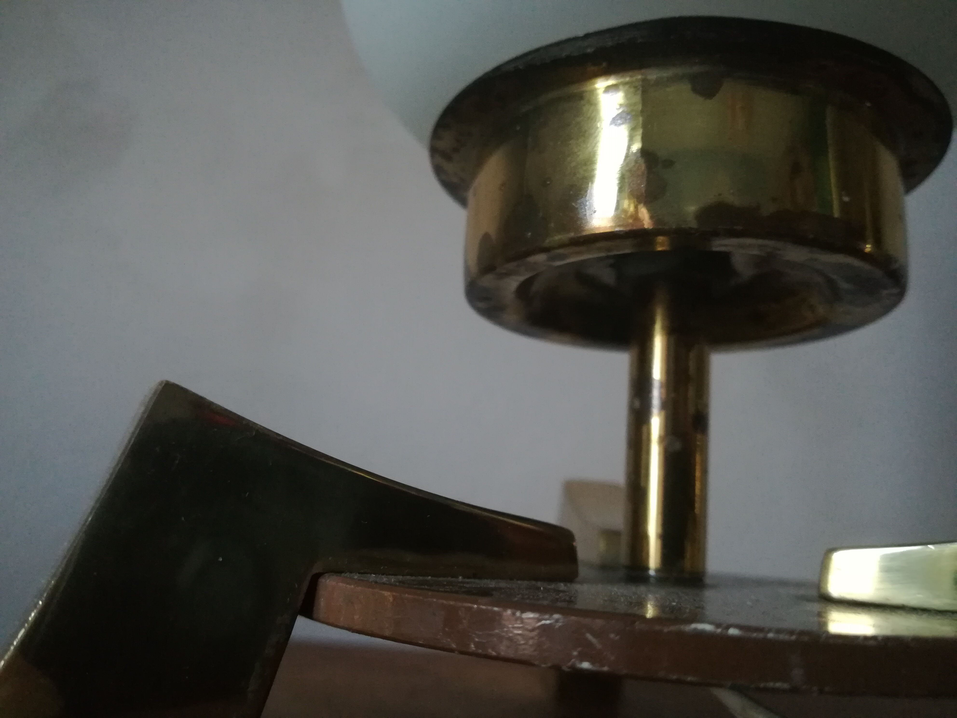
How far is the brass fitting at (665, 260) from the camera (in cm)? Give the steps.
Endpoints: (691, 17), (691, 578)
Real size ≈ 10.1 cm
Apparent size = 578 - 17 = 561 px
Focal length ≈ 720 px
Distance = focal length · real size / apparent size = 720 · 10.1 / 561 = 13.0 cm
